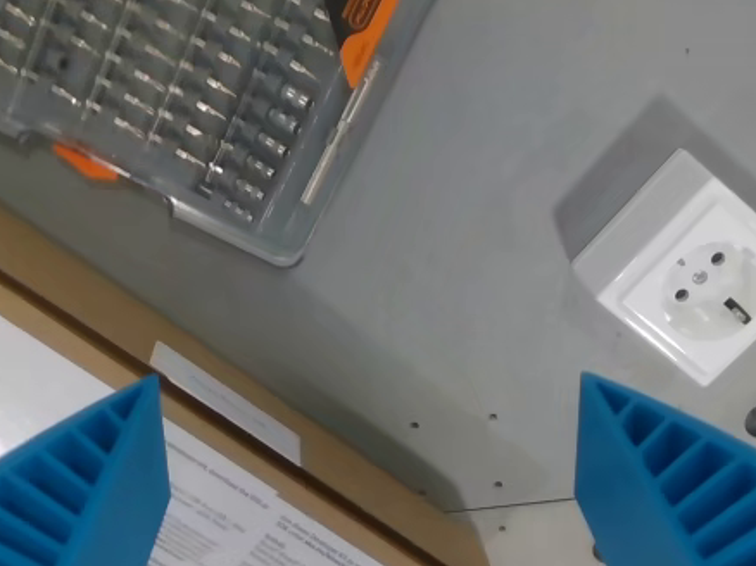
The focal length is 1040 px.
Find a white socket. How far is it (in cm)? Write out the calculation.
Position in the image: (689, 266)
Edges: (638, 332), (752, 209)
Size in the image = sqrt((752 - 638)^2 + (332 - 209)^2) = 168 px
Physical size ≈ 6.1 cm
Distance from the camera = focal length * physical size / size in the image = 1040 * 6.1 / 168 = 37.8 cm
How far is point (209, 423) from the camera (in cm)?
41.1
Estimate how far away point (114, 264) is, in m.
0.442
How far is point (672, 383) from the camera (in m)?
0.471
